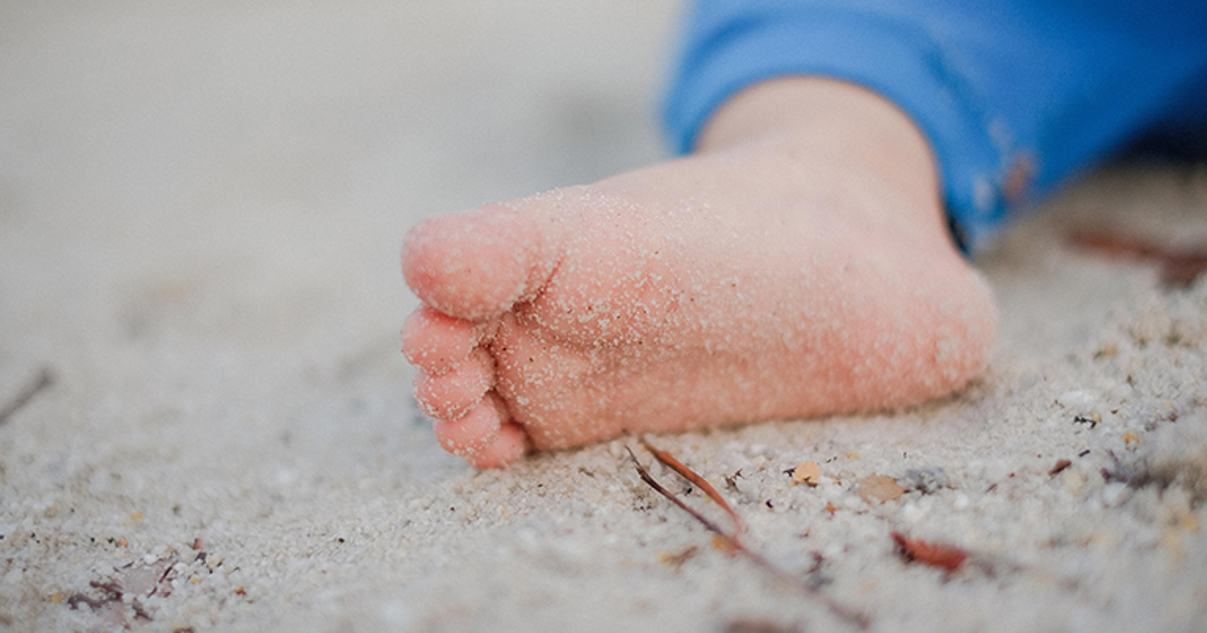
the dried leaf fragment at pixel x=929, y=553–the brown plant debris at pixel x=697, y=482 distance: 5 centimeters
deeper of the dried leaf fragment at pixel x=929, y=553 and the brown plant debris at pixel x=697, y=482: The brown plant debris
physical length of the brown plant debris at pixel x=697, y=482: 3 centimeters
